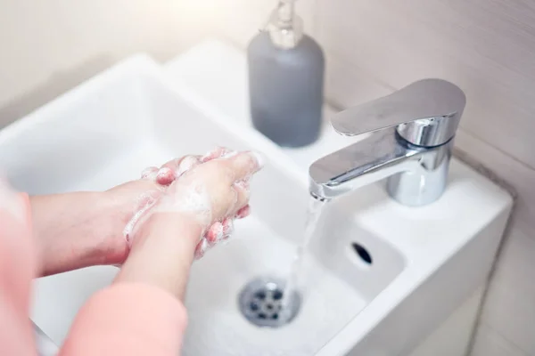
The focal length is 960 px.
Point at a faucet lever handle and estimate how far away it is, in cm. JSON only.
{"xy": [409, 113], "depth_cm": 75.9}
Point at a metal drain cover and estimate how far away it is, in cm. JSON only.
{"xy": [267, 303], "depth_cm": 90.1}
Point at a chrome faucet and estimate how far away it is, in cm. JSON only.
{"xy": [395, 145], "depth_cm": 80.3}
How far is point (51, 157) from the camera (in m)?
0.943
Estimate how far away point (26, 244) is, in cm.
62.1
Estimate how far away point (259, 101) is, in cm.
89.8
